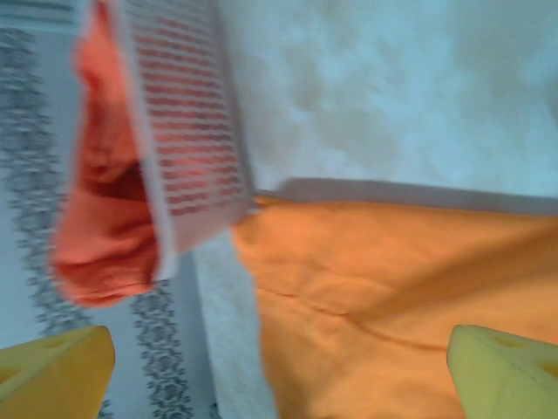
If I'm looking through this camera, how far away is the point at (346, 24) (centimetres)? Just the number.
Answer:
21.2
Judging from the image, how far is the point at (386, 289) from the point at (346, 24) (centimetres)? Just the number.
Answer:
16.5
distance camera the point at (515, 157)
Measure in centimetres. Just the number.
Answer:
14.7
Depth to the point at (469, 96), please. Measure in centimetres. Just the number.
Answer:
15.9
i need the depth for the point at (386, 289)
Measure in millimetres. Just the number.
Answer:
206
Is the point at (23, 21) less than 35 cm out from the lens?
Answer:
No.
